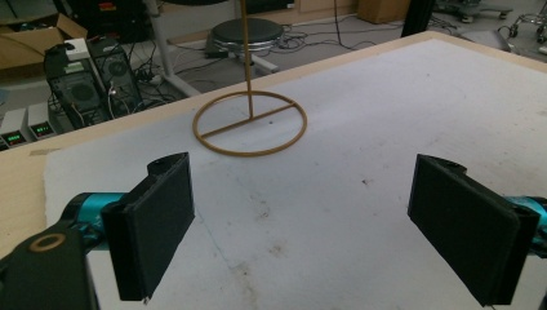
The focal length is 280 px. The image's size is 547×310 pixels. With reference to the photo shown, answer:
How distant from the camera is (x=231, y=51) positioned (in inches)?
44.45

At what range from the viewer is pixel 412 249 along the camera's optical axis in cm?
24.9

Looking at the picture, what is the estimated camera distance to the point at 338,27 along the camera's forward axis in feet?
9.144

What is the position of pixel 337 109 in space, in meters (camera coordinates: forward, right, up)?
(0.426, 0.097, 0.070)

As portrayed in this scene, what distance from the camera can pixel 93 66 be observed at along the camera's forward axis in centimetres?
130.8

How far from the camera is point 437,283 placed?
0.745ft

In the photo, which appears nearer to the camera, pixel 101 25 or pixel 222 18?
pixel 222 18

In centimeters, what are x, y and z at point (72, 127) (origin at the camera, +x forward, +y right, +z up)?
(133.7, -96.7, 13.4)

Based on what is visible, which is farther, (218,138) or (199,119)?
(199,119)

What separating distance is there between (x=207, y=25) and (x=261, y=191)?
5.917 ft

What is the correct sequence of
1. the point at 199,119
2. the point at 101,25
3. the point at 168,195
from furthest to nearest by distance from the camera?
the point at 101,25, the point at 199,119, the point at 168,195

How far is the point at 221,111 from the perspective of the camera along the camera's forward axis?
0.424 meters

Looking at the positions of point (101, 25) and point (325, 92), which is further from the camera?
point (101, 25)

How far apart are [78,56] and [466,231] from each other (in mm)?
1630

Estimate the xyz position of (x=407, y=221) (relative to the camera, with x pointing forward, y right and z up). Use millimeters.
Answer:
(273, 130, -65)

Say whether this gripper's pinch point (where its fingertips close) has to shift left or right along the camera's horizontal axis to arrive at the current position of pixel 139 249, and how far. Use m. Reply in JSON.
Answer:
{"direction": "left", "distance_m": 0.041}

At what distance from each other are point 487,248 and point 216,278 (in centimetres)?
20.9

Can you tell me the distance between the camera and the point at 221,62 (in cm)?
215.2

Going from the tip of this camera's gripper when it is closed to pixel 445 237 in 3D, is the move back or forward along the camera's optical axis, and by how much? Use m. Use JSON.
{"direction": "back", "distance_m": 0.033}

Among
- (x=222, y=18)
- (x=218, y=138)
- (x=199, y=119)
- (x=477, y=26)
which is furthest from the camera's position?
(x=477, y=26)

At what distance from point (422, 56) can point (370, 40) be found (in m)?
2.184

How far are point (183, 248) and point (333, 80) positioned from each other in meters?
0.376

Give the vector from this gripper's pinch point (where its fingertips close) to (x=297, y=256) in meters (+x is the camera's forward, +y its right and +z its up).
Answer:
(0.132, 0.011, -0.081)

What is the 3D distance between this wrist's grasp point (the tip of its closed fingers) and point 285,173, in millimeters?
210

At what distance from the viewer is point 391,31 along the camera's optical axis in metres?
2.704

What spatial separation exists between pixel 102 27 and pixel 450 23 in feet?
11.016

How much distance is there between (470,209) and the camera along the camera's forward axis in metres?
0.070
